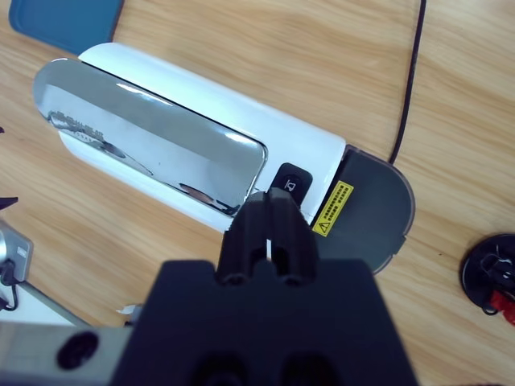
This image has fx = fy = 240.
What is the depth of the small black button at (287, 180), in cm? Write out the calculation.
True span ≈ 2.0 cm
Edge pixels: (276, 175), (307, 190)
Apparent span = √((307 − 276)² + (190 − 175)²) = 34 px
Distance from the camera = focal length × true span / apparent span = 240 × 2.0 / 34 = 14.1 cm
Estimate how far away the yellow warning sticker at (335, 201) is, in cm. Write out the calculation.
True span ≈ 4.5 cm
Edge pixels: (318, 233), (346, 183)
Apparent span = √((346 − 318)² + (233 − 183)²) = 57 px
Distance from the camera = focal length × true span / apparent span = 240 × 4.5 / 57 = 18.9 cm
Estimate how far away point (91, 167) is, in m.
0.422
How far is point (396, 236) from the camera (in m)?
0.181
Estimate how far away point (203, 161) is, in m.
0.143
